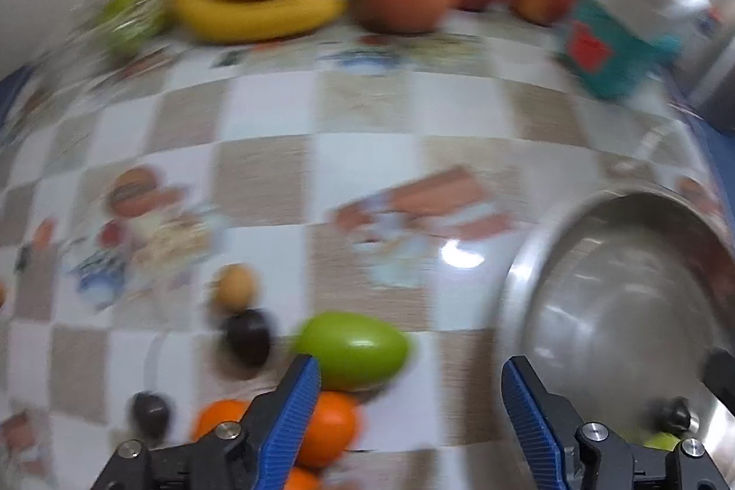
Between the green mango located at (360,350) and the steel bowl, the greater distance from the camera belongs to the steel bowl.
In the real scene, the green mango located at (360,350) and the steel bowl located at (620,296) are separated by 7 in, point to point.
